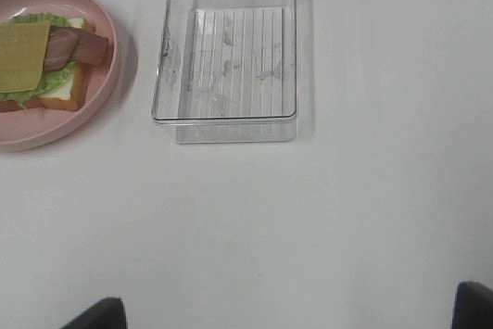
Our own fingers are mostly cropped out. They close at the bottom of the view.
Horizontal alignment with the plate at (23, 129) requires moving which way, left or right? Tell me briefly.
Left, judging by the image.
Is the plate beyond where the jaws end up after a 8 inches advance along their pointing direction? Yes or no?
yes
